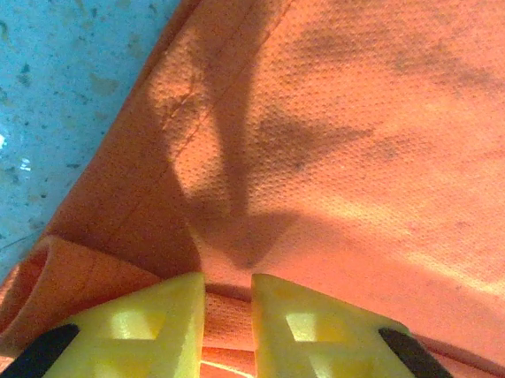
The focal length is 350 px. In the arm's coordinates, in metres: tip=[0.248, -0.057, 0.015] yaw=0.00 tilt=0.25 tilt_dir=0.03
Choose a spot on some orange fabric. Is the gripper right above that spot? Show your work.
Orange fabric: at (306, 135)
Where the gripper would land: (224, 281)
Gap right in the image: about 0.021 m
Gap up in the image: about 0.042 m
Image right, in the arm's axes = (cos(yaw), sin(yaw)) = (cos(0.00), sin(0.00)) = (1.000, 0.000)
Image up, in the arm's axes = (-sin(yaw), cos(yaw)) = (0.000, 1.000)
Move = gap right * image right + gap up * image up = 0.021 * (1.000, 0.000) + 0.042 * (0.000, 1.000) = (0.021, 0.042) m
Goal = tip + move = (0.248, -0.057) + (0.021, 0.042) = (0.269, -0.015) m
Length of the move = sqrt(0.021^2 + 0.042^2) = 0.047 m
Lined up (within 0.02 m)? 0.047 >= 0.02, so no
